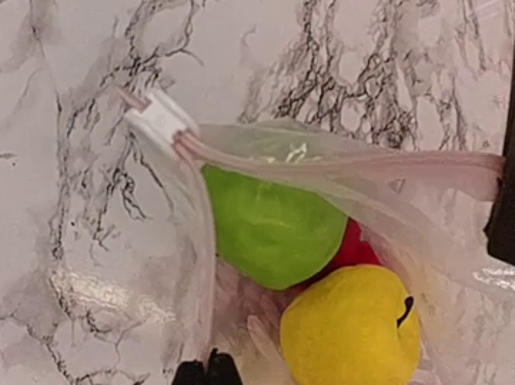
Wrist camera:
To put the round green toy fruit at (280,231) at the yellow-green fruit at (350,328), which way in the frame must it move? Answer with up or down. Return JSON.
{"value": "down"}
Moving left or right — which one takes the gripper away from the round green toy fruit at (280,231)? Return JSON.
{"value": "left"}
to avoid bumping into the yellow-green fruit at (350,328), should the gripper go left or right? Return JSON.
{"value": "left"}
